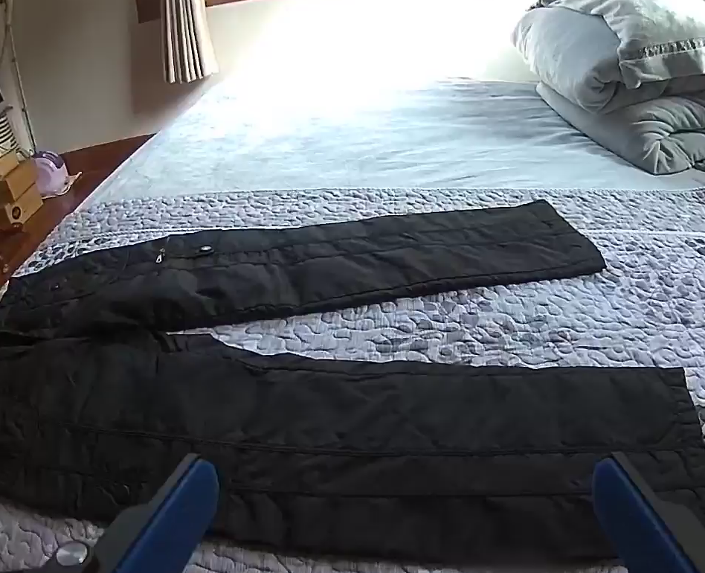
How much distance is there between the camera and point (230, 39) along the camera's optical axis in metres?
1.908

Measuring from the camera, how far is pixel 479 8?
5.751 ft

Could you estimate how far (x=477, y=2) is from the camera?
1.736 meters

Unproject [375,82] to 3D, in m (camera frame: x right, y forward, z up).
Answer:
(0.065, 1.470, 0.706)

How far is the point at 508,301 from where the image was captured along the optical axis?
54.4 cm

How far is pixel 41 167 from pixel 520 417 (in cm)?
266.8

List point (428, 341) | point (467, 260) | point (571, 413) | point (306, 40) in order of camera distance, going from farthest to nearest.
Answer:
point (306, 40), point (467, 260), point (428, 341), point (571, 413)

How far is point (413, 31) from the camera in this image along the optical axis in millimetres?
1847

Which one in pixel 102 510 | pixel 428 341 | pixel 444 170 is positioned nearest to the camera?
pixel 102 510

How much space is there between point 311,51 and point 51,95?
1.503 metres

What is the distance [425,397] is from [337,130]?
86.2 cm

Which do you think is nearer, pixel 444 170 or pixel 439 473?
pixel 439 473

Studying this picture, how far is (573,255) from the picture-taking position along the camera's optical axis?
603 mm

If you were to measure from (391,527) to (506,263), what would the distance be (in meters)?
0.393

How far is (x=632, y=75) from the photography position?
32.02 inches

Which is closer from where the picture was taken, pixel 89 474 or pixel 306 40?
pixel 89 474

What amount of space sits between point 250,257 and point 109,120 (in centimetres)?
215.6

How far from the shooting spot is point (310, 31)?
1877 millimetres

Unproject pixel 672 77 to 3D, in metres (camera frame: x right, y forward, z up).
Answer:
(0.720, 0.794, 0.518)

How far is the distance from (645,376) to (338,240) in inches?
17.46

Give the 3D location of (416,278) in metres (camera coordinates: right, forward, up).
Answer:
(0.080, 0.569, 0.010)

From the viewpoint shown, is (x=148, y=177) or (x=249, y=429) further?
(x=148, y=177)

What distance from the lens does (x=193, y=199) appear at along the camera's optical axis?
84.7cm
